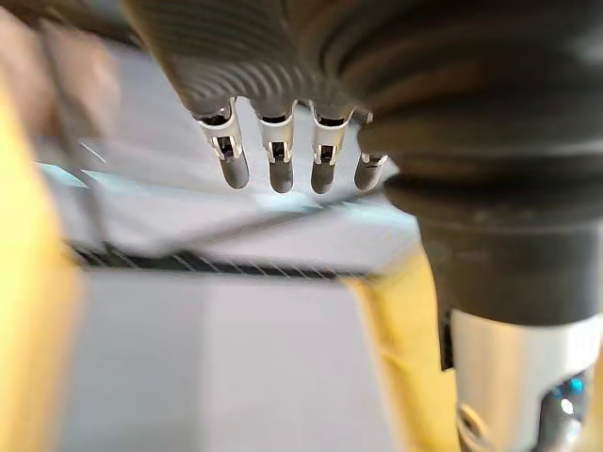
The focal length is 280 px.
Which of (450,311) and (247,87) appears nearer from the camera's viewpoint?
(450,311)

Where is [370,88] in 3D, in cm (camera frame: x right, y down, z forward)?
(1.5, -3.5, 6.8)

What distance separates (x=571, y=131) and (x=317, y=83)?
0.060m

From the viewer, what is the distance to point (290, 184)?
193mm

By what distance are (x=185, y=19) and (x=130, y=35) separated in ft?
0.759

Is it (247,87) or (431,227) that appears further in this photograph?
(247,87)

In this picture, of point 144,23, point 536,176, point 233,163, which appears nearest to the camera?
point 536,176

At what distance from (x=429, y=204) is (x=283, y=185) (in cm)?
13.9

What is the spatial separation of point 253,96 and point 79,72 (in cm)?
28.1

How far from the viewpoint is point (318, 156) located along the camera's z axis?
162 millimetres

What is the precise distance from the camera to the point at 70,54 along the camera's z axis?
241 millimetres

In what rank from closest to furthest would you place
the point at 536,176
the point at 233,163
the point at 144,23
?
the point at 536,176 → the point at 144,23 → the point at 233,163

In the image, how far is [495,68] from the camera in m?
0.045

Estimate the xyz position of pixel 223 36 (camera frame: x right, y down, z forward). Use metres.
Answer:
(-0.021, -0.048, 0.069)

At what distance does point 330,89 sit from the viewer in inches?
3.25

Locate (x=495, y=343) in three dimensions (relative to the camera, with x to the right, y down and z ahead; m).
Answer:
(0.035, 0.020, 0.053)

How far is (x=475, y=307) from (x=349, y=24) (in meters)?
0.061

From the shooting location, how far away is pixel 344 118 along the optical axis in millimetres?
132

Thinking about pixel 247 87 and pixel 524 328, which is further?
pixel 247 87

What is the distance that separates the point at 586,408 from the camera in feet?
0.161

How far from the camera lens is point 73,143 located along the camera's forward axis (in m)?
0.333

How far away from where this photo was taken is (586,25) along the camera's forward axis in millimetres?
38

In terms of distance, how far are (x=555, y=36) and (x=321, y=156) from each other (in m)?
0.125
